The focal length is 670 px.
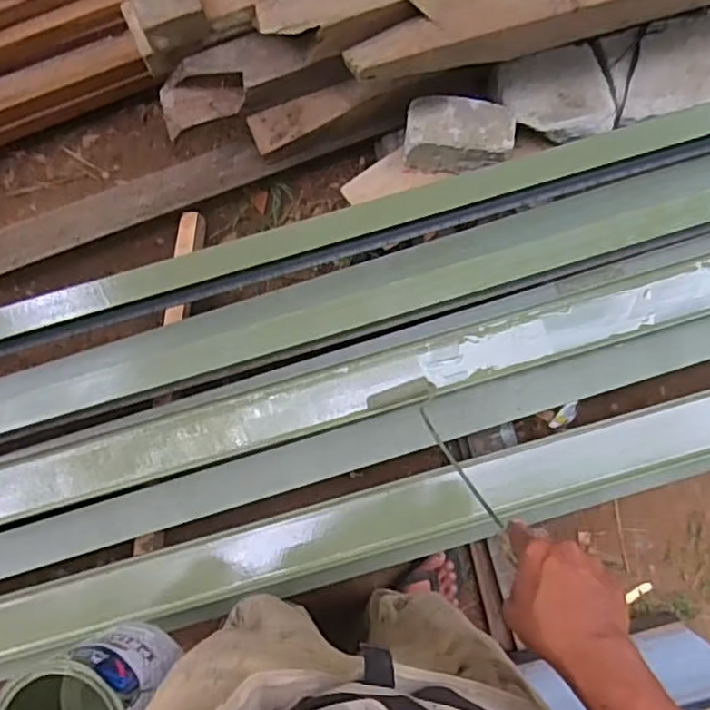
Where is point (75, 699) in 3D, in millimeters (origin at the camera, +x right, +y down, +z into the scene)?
(-370, 456, 889)

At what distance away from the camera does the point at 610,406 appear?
128.2 cm

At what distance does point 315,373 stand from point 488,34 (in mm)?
591

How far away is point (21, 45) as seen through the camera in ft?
4.416

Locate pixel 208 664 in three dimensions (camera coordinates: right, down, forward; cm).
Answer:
(-14.3, 30.2, 65.5)

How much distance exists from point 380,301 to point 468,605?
619 mm

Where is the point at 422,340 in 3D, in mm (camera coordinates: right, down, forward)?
(110, -24, 1094)

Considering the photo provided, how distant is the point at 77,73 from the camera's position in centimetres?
139.0

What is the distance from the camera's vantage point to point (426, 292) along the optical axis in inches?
41.35

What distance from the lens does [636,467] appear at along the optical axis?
1.049 m

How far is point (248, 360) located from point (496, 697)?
2.340ft

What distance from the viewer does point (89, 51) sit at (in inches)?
54.27

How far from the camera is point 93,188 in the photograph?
1.494 m

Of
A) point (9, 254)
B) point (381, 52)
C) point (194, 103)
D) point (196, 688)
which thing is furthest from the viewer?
point (9, 254)

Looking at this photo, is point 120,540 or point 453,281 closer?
point 453,281

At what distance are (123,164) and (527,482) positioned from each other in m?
1.086

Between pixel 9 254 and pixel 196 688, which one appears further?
pixel 9 254

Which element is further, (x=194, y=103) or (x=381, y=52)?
(x=194, y=103)

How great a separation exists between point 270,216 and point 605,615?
1110mm

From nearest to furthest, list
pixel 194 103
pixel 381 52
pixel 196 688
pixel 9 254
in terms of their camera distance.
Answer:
1. pixel 196 688
2. pixel 381 52
3. pixel 194 103
4. pixel 9 254

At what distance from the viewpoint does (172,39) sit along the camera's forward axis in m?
1.115

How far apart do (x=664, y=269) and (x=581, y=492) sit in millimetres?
388

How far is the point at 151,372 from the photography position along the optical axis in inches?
44.92
